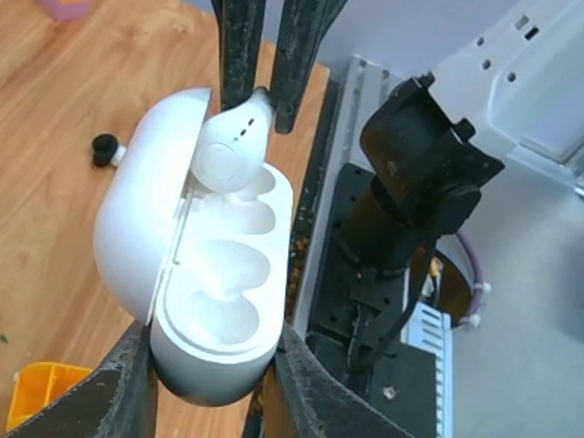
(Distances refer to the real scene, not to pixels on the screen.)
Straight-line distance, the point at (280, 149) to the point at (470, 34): 0.28 meters.
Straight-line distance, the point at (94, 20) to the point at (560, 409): 0.53 meters.
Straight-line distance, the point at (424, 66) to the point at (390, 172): 0.36 meters.
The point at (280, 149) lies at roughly 0.59 meters from the camera.
